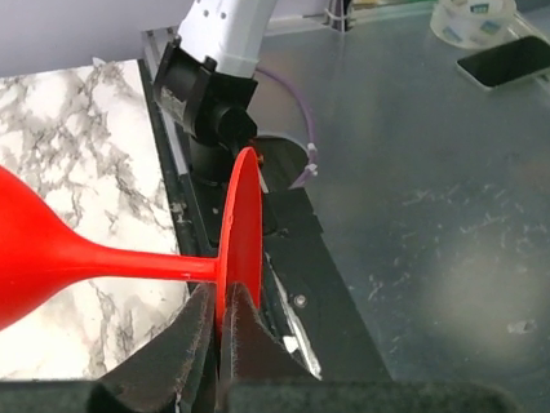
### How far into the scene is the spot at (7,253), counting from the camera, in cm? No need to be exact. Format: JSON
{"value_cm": 14}

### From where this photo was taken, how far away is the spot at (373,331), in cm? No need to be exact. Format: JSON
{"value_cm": 45}

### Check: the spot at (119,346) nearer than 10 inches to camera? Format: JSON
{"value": false}

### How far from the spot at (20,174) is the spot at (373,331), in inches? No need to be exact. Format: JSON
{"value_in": 16}

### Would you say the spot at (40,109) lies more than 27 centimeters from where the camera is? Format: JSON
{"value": true}

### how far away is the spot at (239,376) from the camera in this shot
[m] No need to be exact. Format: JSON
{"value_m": 0.08}

